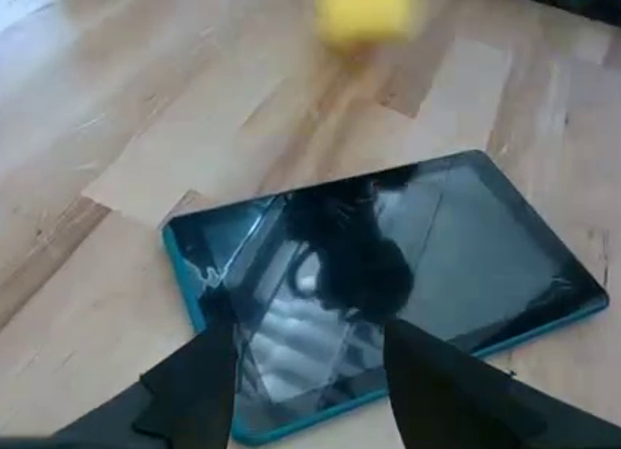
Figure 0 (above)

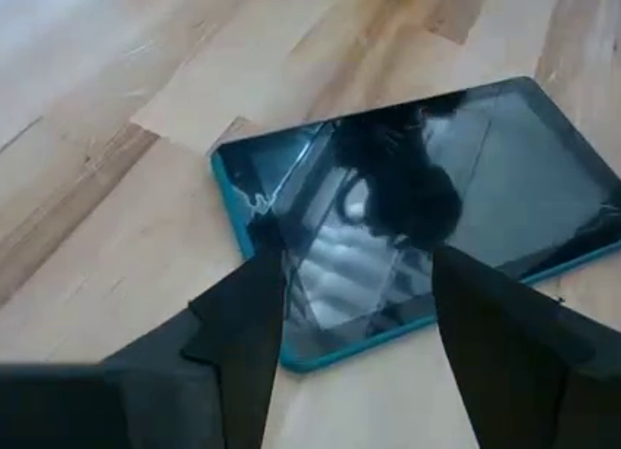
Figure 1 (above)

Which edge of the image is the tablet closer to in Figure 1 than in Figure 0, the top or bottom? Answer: top
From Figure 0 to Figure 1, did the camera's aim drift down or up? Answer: down
